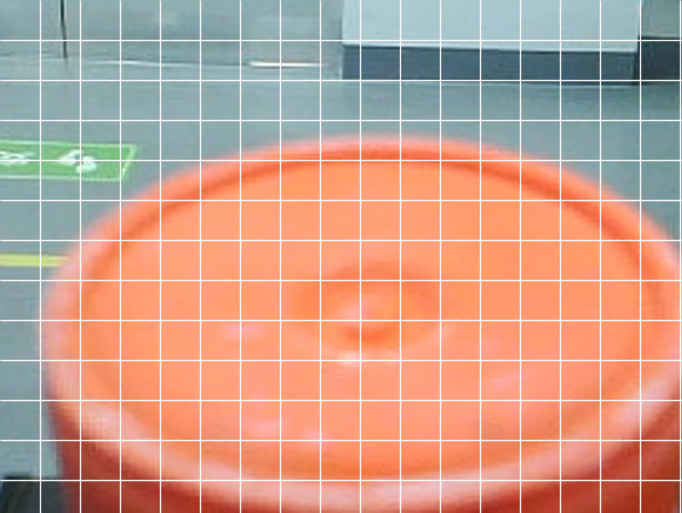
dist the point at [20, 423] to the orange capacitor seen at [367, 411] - 206.0 centimeters
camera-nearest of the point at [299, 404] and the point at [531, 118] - the point at [299, 404]
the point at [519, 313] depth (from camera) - 8.0 centimeters
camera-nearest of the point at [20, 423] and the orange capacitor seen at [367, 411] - the orange capacitor seen at [367, 411]
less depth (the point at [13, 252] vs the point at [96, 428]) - the point at [96, 428]
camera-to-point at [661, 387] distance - 7.4 centimeters
